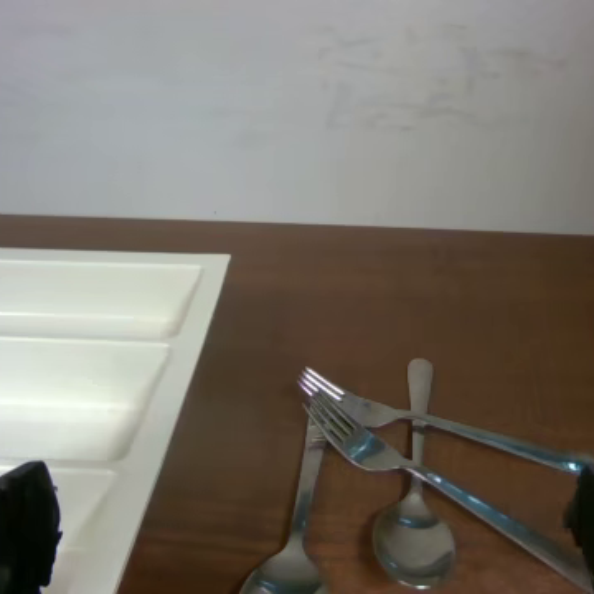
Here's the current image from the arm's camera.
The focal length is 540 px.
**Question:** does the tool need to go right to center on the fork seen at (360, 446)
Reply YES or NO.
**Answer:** YES

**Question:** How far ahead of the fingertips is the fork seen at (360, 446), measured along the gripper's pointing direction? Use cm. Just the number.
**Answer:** 18.8

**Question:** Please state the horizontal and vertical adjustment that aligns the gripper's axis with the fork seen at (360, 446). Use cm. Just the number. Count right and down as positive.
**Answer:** [2.7, 14.9]

